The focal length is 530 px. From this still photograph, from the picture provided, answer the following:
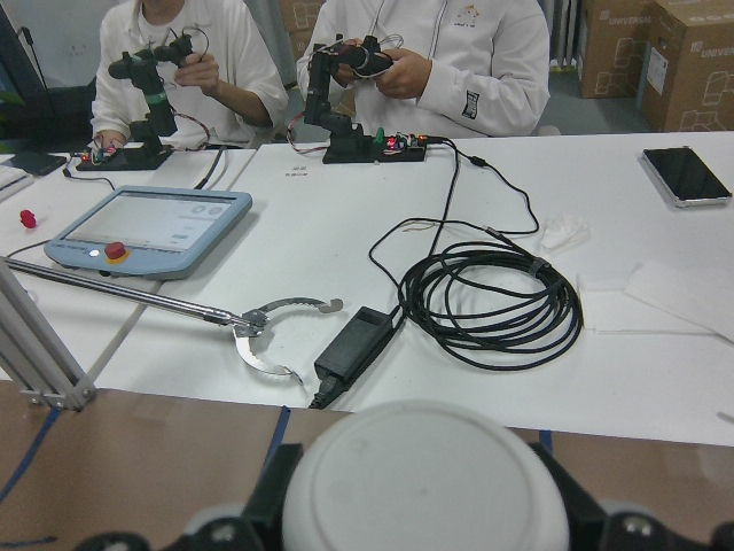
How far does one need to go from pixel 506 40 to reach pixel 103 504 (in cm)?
115.4

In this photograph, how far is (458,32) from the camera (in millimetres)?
1177

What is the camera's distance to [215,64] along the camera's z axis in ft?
3.855

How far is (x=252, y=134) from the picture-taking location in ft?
4.753

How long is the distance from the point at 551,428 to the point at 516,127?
2.834 feet

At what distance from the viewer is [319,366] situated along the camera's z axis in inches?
24.15

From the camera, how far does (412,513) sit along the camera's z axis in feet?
0.380

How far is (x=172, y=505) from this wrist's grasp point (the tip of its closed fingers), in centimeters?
37.1

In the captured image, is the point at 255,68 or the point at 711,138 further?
the point at 255,68

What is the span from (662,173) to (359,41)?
0.658m

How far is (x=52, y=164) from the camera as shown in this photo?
1.181 metres

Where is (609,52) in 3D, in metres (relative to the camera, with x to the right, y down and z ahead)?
(1.168, -1.086, 2.587)

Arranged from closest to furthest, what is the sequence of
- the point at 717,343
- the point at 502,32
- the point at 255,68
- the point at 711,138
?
1. the point at 717,343
2. the point at 711,138
3. the point at 502,32
4. the point at 255,68

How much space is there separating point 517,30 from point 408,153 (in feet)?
1.427

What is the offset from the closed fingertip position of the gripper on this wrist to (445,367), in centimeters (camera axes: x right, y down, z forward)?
(7.7, 5.1, 46.6)

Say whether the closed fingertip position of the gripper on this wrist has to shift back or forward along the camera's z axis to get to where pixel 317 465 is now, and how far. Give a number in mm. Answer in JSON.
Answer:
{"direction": "back", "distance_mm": 33}

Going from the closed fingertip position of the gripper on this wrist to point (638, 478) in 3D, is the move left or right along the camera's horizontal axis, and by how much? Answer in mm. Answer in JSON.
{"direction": "right", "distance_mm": 201}

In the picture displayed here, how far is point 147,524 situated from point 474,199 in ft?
2.154

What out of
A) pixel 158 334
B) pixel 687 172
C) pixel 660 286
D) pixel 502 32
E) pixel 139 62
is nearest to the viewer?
pixel 660 286

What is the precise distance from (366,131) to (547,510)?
3.446 feet

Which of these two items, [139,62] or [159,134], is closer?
[139,62]

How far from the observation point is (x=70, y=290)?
32.53 inches

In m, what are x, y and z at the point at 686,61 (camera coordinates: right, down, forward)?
(1.274, -0.861, 2.133)

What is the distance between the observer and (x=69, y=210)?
1.024 metres

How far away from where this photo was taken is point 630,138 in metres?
0.960

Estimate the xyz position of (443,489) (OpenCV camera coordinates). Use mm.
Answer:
(17, 48, 120)

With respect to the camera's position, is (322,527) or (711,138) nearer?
(322,527)
